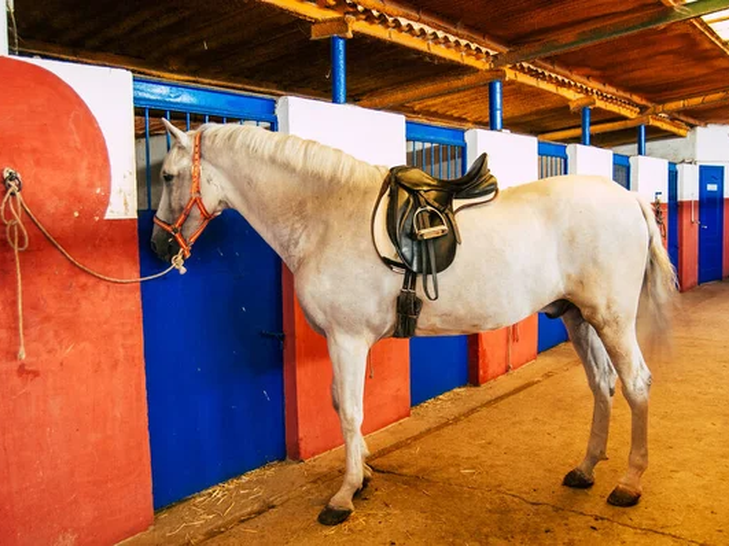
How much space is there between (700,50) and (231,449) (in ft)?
18.4

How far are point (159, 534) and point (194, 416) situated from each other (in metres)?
0.56

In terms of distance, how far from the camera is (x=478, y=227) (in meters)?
2.52

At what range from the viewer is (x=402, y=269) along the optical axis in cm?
244

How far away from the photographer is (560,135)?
367 inches

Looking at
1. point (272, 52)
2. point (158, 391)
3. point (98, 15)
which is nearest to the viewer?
point (158, 391)

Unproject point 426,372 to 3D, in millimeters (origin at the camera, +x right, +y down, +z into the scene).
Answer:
(466, 750, 4202)

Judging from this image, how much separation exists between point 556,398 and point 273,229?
2.64 meters

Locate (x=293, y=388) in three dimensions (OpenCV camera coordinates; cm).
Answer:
(-40, 66, 319)

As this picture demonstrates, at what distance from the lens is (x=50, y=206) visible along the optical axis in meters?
2.16

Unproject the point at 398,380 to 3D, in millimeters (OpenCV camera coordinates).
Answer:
(232, 725, 3756)

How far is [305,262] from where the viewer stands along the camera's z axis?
8.34 feet

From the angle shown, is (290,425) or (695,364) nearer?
(290,425)

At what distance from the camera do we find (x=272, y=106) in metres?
3.08

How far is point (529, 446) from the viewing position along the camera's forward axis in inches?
129

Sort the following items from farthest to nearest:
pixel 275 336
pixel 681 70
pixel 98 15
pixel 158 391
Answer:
pixel 681 70 → pixel 98 15 → pixel 275 336 → pixel 158 391

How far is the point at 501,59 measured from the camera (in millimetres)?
4743

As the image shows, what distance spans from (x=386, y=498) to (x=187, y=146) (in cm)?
188

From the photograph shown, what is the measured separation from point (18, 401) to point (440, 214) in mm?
1797

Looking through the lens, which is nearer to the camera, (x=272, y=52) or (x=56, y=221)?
(x=56, y=221)

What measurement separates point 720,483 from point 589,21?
350cm

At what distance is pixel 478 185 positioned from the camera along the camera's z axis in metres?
2.57

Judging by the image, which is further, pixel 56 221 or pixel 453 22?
pixel 453 22
